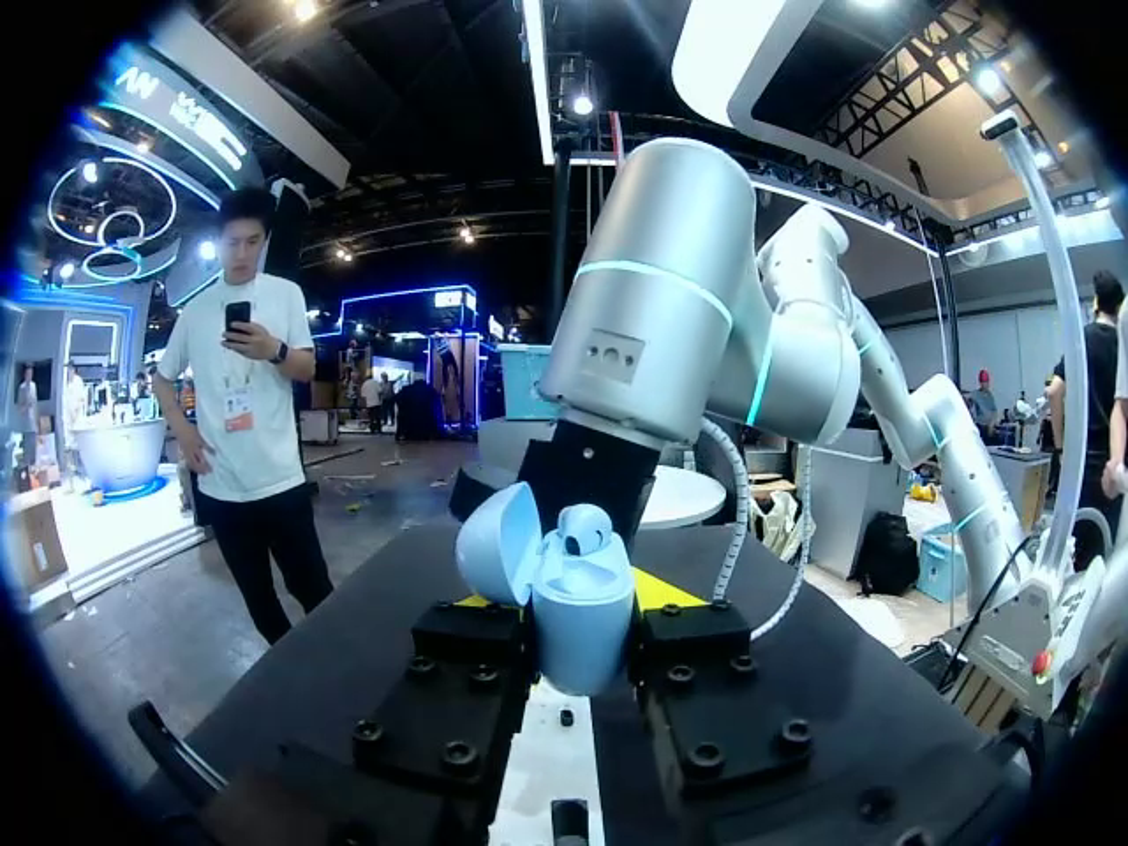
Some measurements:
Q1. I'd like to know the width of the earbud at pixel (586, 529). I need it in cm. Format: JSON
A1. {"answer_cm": 1.4}

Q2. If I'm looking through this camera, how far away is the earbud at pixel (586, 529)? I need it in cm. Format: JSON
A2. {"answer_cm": 9.8}

